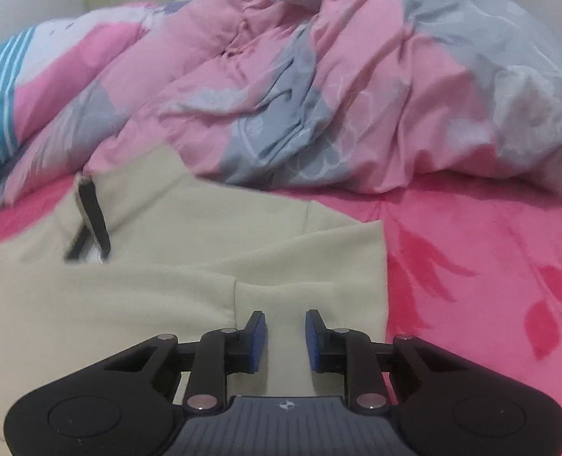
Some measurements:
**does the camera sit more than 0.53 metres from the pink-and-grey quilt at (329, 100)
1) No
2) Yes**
1

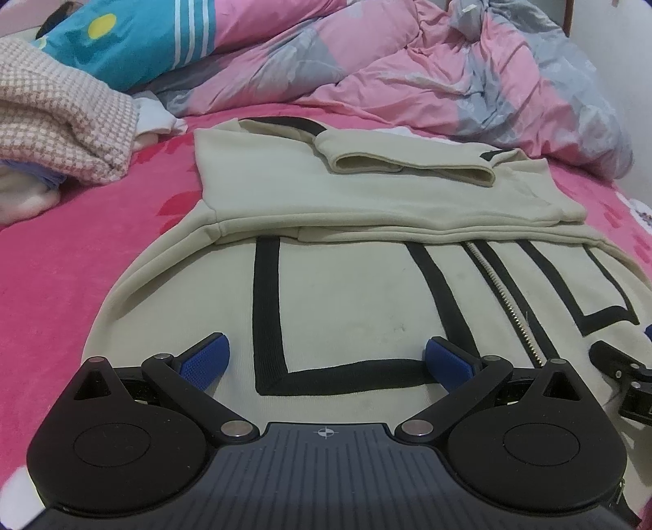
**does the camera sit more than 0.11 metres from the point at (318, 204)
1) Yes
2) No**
1

